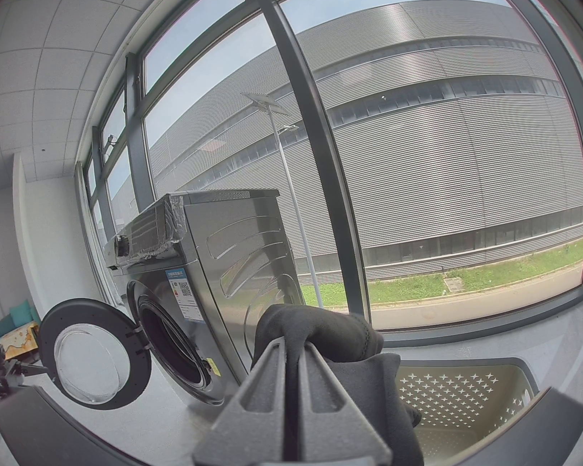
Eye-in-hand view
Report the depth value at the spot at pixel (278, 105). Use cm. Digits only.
78.3
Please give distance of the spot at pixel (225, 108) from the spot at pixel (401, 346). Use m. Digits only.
1.556
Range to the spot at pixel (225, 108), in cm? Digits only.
91.1
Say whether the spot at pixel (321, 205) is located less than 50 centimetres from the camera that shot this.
No.
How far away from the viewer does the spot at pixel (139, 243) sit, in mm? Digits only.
324
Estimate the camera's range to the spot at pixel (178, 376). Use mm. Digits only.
482
